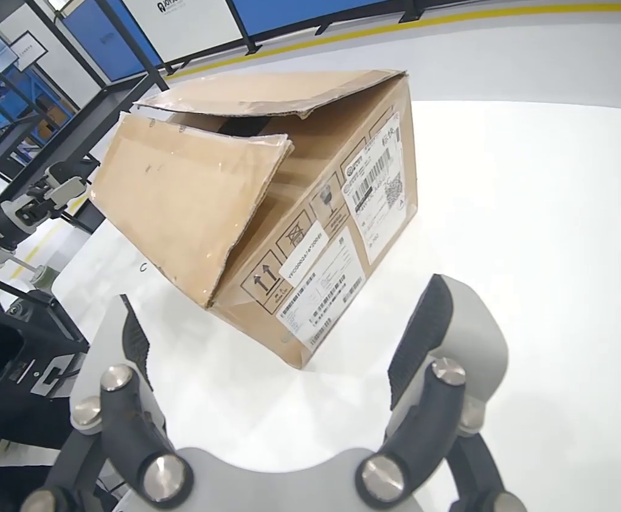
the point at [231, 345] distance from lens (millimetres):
347
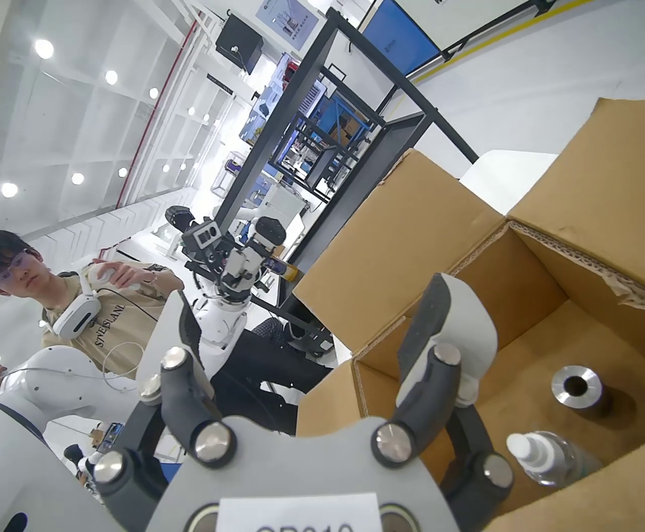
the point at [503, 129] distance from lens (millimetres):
1454
